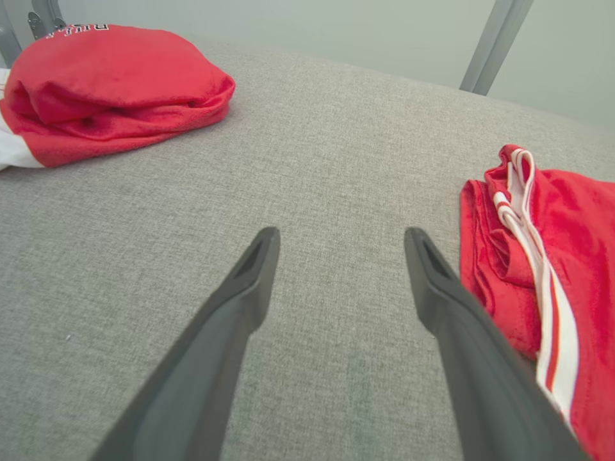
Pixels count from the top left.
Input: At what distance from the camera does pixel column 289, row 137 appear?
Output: 9.6 inches
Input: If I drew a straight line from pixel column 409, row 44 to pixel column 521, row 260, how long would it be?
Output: 25.1 inches
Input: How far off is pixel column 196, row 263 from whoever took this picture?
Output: 6.7 inches
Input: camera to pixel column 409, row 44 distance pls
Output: 24.8 inches
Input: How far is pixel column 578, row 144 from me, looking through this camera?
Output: 11.9 inches
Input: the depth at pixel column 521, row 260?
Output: 6.2 inches
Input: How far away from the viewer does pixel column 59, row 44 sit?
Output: 8.6 inches
